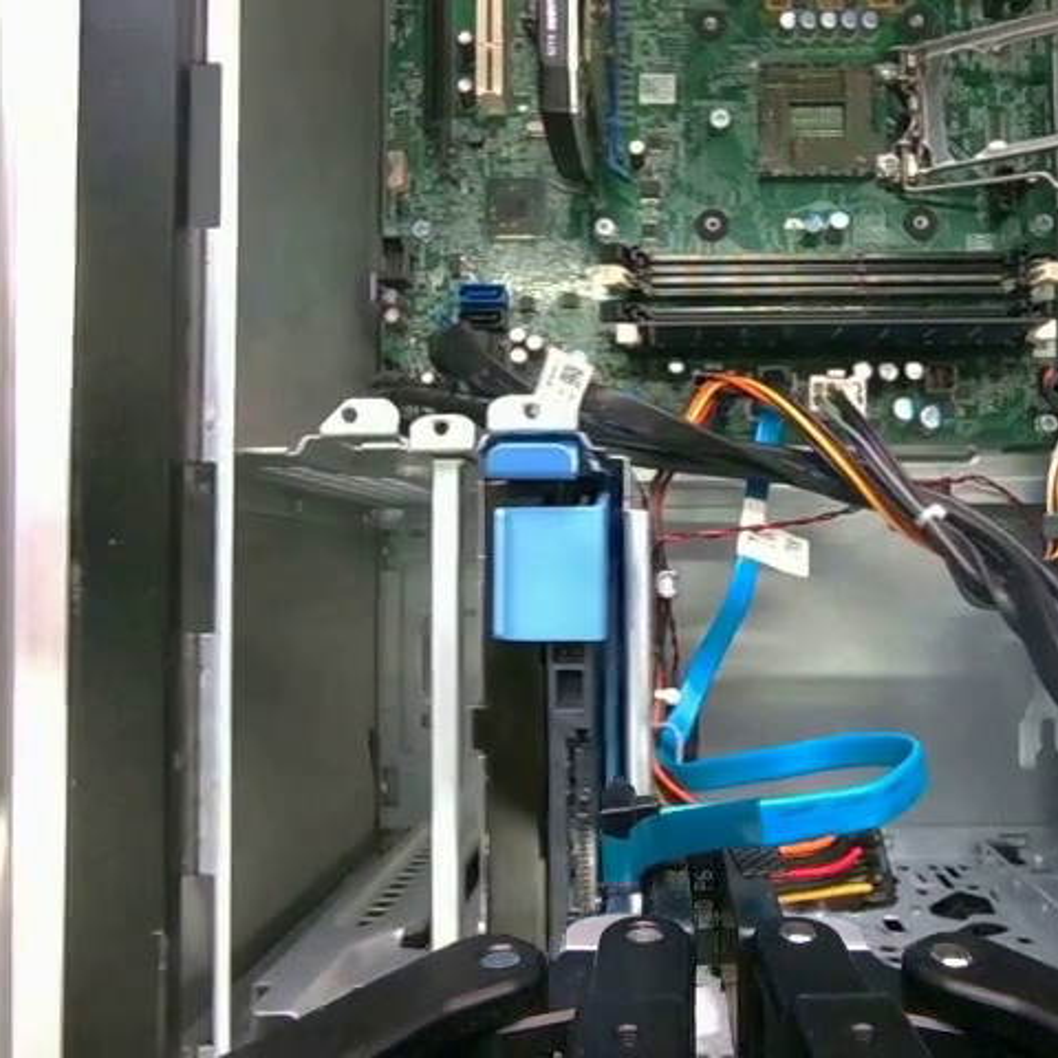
Is the small chip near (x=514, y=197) more than 0.4 inches wide from edge to edge? Yes or no?
Yes
The small chip: which way does the green motherboard near (x=730, y=203) have to move to get there, right or left?
left
